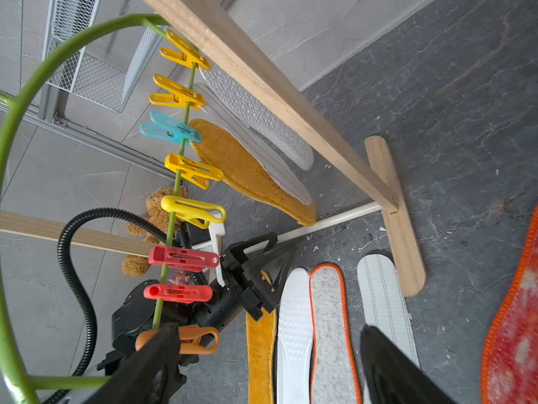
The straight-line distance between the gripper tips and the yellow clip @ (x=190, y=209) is 0.147 meters.
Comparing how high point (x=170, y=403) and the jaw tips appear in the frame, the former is lower.
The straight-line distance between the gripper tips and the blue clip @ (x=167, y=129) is 0.196 meters.
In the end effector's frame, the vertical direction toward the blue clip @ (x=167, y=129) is up.
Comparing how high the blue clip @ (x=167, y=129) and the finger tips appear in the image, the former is higher.
